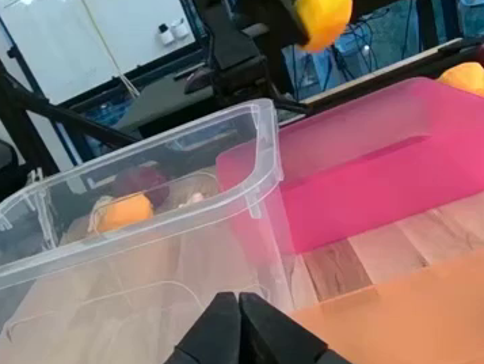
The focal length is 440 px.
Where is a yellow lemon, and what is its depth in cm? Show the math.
Position in the image: (321, 16)
Edges: (301, 21), (349, 21)
Span in pixels = 349 - 301 = 48 px
True span ≈ 4.5 cm
Distance from the camera = focal length · true span / span in pixels = 440 · 4.5 / 48 = 41.2 cm
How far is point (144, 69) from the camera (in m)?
3.131
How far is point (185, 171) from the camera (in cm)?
38.4
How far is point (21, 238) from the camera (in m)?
0.393
